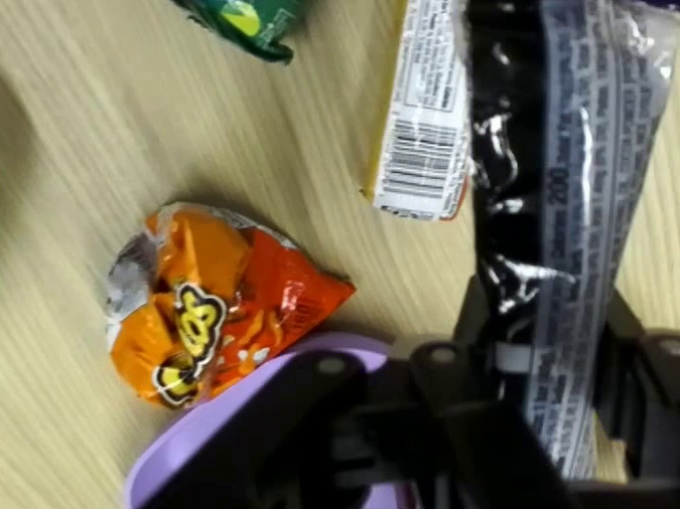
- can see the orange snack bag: YES
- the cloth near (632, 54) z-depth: cloth not visible
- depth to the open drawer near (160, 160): not in the image
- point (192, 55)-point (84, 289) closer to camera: point (192, 55)
